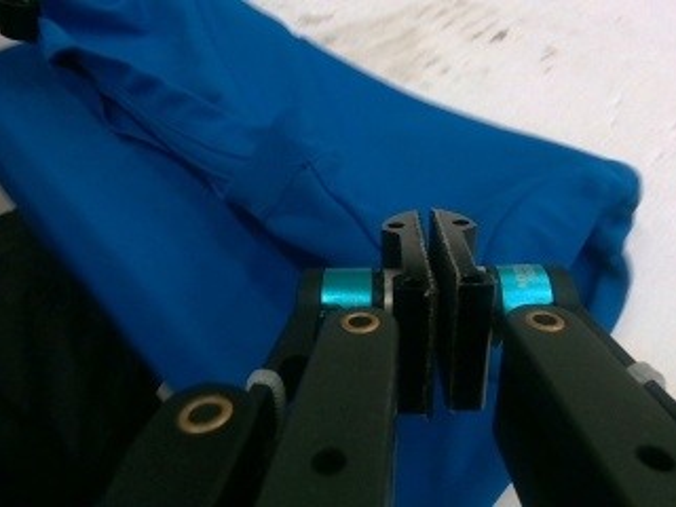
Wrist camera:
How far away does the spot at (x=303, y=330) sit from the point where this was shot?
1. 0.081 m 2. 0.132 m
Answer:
1
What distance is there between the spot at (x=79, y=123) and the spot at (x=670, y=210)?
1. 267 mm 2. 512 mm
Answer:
1
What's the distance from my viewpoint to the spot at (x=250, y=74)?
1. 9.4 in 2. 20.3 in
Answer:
1
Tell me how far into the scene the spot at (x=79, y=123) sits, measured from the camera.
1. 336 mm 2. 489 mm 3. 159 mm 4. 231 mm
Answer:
4
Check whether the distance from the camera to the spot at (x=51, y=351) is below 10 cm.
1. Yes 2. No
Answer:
2
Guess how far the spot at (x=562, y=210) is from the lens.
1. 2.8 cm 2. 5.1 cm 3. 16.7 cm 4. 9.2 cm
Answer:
3
